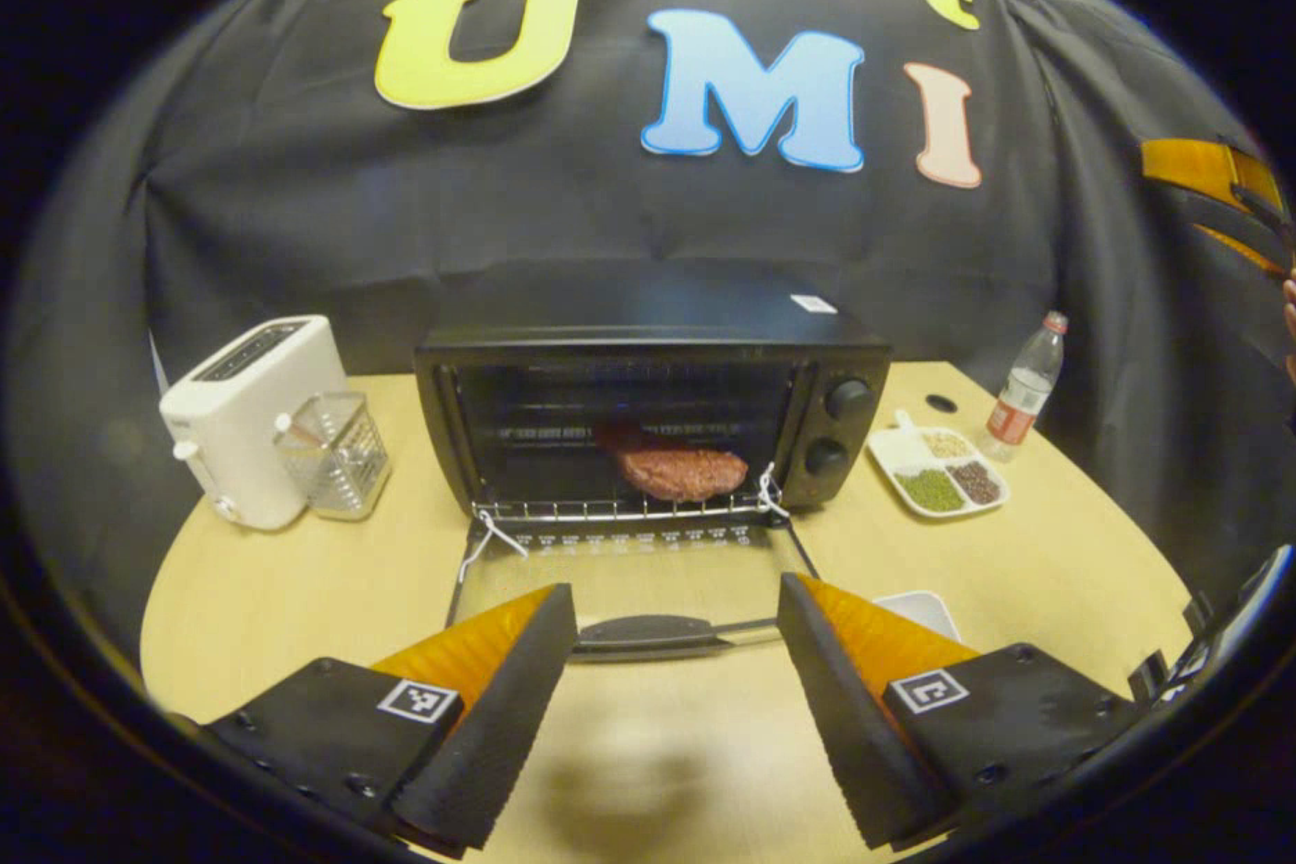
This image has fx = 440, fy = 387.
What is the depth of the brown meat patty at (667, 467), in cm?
36.1
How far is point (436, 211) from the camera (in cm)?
50.7
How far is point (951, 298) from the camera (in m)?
0.719
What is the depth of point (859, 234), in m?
0.636
